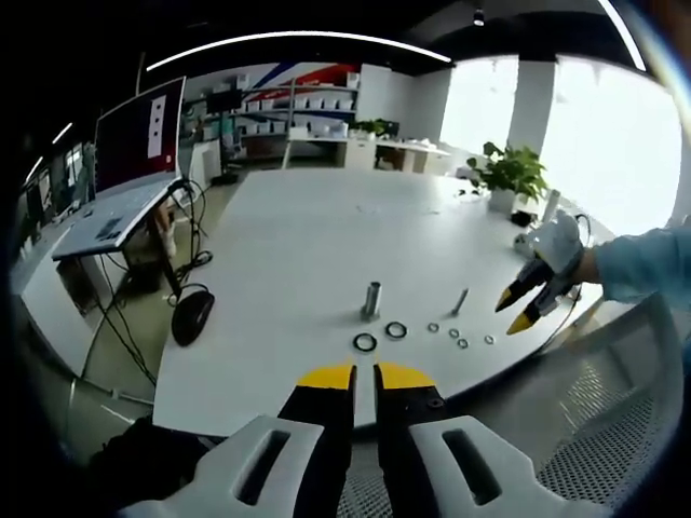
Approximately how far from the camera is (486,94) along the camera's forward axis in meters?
2.17

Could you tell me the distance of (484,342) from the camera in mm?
337

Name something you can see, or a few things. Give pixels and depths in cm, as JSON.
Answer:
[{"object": "potted plant", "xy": [506, 174], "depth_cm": 79.6}, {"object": "large threaded stud", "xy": [373, 300], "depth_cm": 34.3}]

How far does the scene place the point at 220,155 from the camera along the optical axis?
2731 millimetres

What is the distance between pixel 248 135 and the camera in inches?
141.52

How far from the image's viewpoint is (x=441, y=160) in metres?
3.00

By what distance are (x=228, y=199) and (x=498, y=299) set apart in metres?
2.98

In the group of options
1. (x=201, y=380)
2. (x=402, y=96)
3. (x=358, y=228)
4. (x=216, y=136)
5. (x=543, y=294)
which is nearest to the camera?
(x=201, y=380)

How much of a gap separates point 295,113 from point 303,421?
478.3 cm

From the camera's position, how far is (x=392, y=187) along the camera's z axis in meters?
0.97

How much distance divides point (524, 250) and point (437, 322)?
488 mm

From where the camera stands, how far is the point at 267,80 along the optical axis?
10.582 ft

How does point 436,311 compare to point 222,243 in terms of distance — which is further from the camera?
point 222,243

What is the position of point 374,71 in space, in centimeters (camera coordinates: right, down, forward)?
(33.3, -390.1, 347.6)

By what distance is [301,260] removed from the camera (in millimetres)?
472

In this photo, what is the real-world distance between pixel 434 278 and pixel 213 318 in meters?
0.43

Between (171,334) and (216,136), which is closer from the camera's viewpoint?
(171,334)

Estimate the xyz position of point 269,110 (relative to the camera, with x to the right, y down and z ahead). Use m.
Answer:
(-1.697, -2.914, 3.453)
